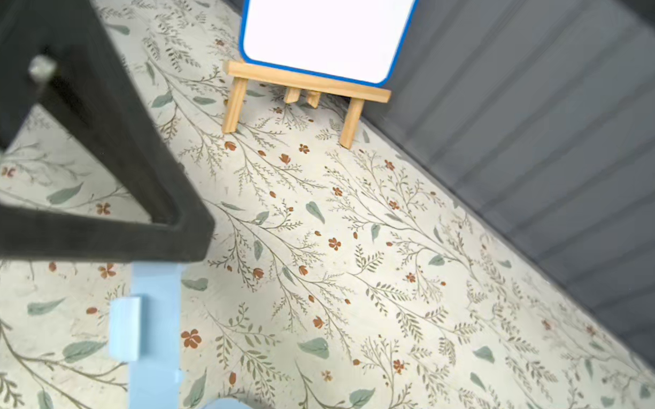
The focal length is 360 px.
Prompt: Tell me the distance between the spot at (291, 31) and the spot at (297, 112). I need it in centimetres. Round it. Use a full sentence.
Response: The segment joining the spot at (291, 31) and the spot at (297, 112) has a length of 15 centimetres.

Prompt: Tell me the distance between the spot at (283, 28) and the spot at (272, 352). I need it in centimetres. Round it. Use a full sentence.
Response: The segment joining the spot at (283, 28) and the spot at (272, 352) has a length of 33 centimetres.

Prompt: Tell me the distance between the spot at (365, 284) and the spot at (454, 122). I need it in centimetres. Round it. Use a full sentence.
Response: The segment joining the spot at (365, 284) and the spot at (454, 122) has a length of 30 centimetres.

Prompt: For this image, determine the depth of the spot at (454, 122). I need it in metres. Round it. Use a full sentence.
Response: In this image, the depth of the spot at (454, 122) is roughly 0.59 metres.

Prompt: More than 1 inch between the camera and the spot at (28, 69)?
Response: yes

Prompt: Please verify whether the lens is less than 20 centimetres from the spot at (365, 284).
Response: no

